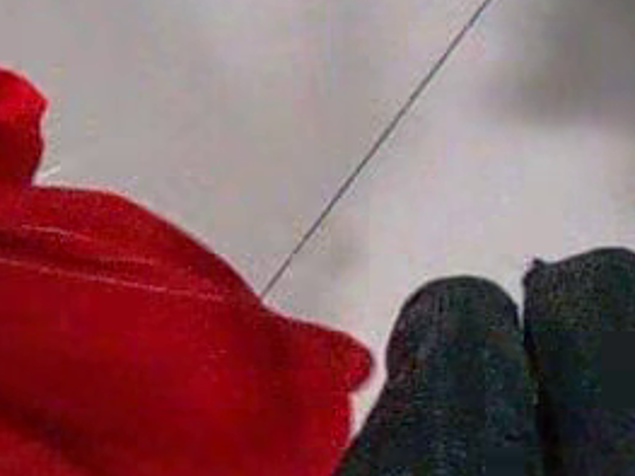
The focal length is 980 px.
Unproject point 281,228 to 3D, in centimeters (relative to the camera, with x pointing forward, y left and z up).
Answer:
(80.2, 2.8, 0.8)

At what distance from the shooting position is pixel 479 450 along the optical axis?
65 mm

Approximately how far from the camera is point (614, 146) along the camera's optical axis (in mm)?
796

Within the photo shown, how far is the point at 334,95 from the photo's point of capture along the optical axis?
0.848 meters

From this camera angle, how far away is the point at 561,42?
0.841m

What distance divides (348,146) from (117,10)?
26.3 cm

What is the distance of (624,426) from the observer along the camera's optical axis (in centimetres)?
6.5

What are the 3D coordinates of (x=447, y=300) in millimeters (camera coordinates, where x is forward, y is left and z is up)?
(87, -12, -6)

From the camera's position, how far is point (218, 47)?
886 mm

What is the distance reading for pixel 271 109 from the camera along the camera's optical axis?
33.51 inches

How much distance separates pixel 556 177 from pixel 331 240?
7.56 inches

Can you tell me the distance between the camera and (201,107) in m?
0.862

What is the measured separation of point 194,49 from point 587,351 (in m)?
0.843

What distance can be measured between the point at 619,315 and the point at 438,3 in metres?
0.829

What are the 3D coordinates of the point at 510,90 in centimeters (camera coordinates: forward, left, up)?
(82.9, -16.8, 12.8)

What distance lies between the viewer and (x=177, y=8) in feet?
2.986
